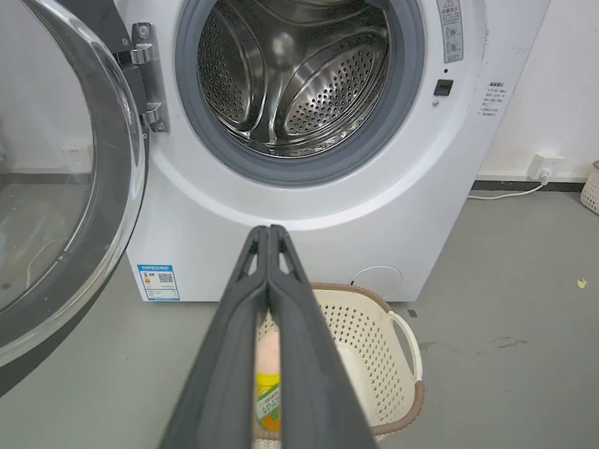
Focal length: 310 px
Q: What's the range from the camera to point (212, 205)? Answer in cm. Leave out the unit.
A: 50.6
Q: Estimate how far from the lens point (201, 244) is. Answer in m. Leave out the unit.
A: 0.543
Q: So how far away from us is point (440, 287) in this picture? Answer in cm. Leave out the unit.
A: 79.0
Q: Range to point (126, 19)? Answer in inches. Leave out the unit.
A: 13.6
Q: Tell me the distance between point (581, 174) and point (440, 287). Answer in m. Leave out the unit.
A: 0.888
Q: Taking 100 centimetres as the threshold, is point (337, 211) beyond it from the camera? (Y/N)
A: N.
